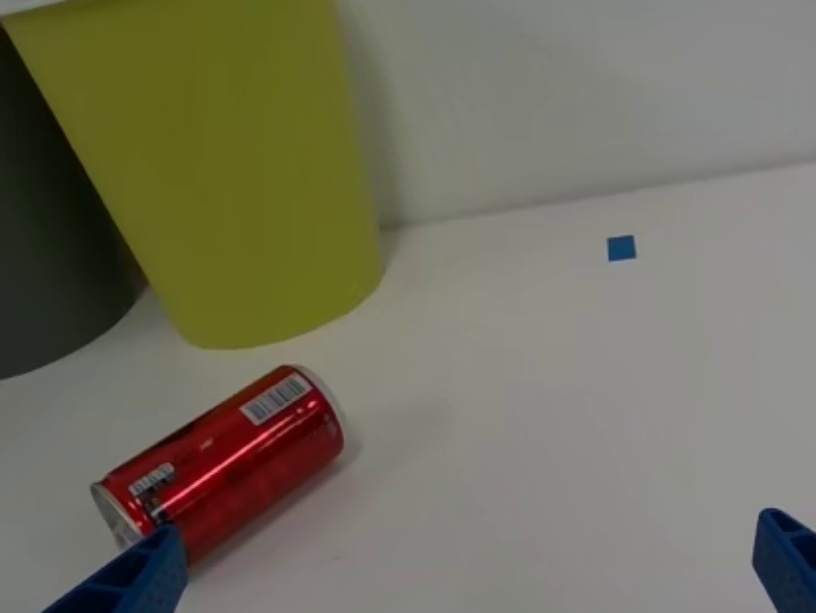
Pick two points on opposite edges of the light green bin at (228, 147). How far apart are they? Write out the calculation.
True size ≈ 16.6 cm
Edges: (98, 189), (357, 125)
Size in the image = √((357 − 98)² + (189 − 125)²) = 267 px
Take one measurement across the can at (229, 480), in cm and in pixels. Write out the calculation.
True size ≈ 5.1 cm
Edges: (193, 422), (254, 521)
Size in the image = √((254 − 193)² + (521 − 422)²) = 116 px
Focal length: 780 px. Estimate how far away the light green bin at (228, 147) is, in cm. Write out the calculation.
Distance = focal length × true size ÷ size in the image = 780 × 16.6 ÷ 267 = 48.5 cm
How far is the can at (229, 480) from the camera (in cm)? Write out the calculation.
Distance = focal length × true size ÷ size in the image = 780 × 5.1 ÷ 116 = 34.3 cm
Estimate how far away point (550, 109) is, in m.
0.600
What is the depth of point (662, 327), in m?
0.434
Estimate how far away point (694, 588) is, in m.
0.277
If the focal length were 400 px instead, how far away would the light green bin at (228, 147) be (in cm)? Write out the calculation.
Distance = focal length × true size ÷ size in the image = 400 × 16.6 ÷ 267 = 24.9 cm
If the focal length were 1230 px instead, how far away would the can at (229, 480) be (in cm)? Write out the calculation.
Distance = focal length × true size ÷ size in the image = 1230 × 5.1 ÷ 116 = 54.1 cm
